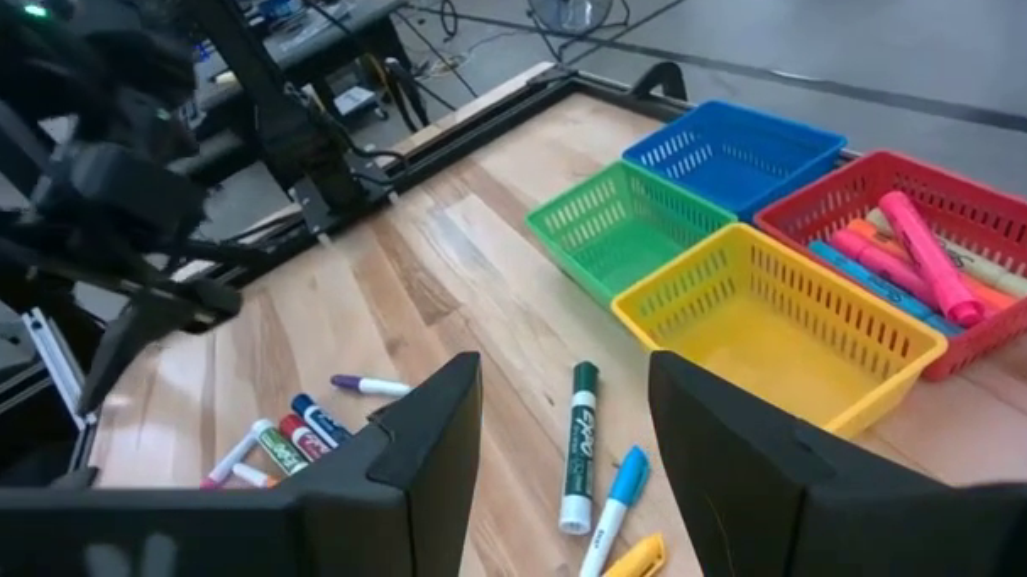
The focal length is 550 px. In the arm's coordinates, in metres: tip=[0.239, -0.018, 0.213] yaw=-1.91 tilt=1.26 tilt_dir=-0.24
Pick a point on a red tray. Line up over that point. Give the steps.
Red tray: pixel (997, 224)
Where the gripper would land: below the picture
Error right in the picture ≈ 0.247 m
Error up in the picture ≈ 0.211 m
Picture right, in the arm's axes = (cos(yaw), sin(yaw)) = (cos(-1.91), sin(-1.91)) = (-0.333, -0.943)
Picture up, in the arm's axes = (-sin(yaw), cos(yaw)) = (0.943, -0.333)
Move = error right · picture right + error up · picture up = 0.247 · (-0.333, -0.943) + 0.211 · (0.943, -0.333) = (0.117, -0.303) m
Target = tip + move = (0.239, -0.018) + (0.117, -0.303) = (0.356, -0.321) m
Distance to move = √(0.117² + (-0.303)²) = 0.325 m
Lined up before the move (within 0.02 m)? 0.325 ≥ 0.02, so no
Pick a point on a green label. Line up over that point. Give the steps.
Green label: pixel (581, 444)
Where the gripper would land: below the picture
Error right in the picture ≈ -0.035 m
Error up in the picture ≈ 0.129 m
Picture right, in the arm's axes = (cos(yaw), sin(yaw)) = (cos(-1.91), sin(-1.91)) = (-0.333, -0.943)
Picture up, in the arm's axes = (-sin(yaw), cos(yaw)) = (0.943, -0.333)
Move = error right · picture right + error up · picture up = -0.035 · (-0.333, -0.943) + 0.129 · (0.943, -0.333) = (0.133, -0.010) m
Target = tip + move = (0.239, -0.018) + (0.133, -0.010) = (0.372, -0.028) m
Distance to move = √(0.133² + (-0.010)²) = 0.133 m
Lined up before the move (within 0.02 m)? 0.133 ≥ 0.02, so no
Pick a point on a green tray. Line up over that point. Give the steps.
Green tray: pixel (625, 220)
Where the gripper would land: below the picture
Error right in the picture ≈ 0.030 m
Error up in the picture ≈ 0.365 m
Picture right, in the arm's axes = (cos(yaw), sin(yaw)) = (cos(-1.91), sin(-1.91)) = (-0.333, -0.943)
Picture up, in the arm's axes = (-sin(yaw), cos(yaw)) = (0.943, -0.333)
Move = error right · picture right + error up · picture up = 0.030 · (-0.333, -0.943) + 0.365 · (0.943, -0.333) = (0.334, -0.150) m
Target = tip + move = (0.239, -0.018) + (0.334, -0.150) = (0.573, -0.168) m
Distance to move = √(0.334² + (-0.150)²) = 0.366 m
Lined up before the move (within 0.02 m)? 0.366 ≥ 0.02, so no
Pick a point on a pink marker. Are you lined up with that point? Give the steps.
Pink marker: pixel (956, 300)
Where the gripper would land: below the picture
Error right in the picture ≈ 0.194 m
Error up in the picture ≈ 0.157 m
Picture right, in the arm's axes = (cos(yaw), sin(yaw)) = (cos(-1.91), sin(-1.91)) = (-0.333, -0.943)
Picture up, in the arm's axes = (-sin(yaw), cos(yaw)) = (0.943, -0.333)
Move = error right · picture right + error up · picture up = 0.194 · (-0.333, -0.943) + 0.157 · (0.943, -0.333) = (0.083, -0.235) m
Target = tip + move = (0.239, -0.018) + (0.083, -0.235) = (0.322, -0.253) m
Distance to move = √(0.083² + (-0.235)²) = 0.249 m
Lined up (within 0.02 m)? 0.249 ≥ 0.02, so no
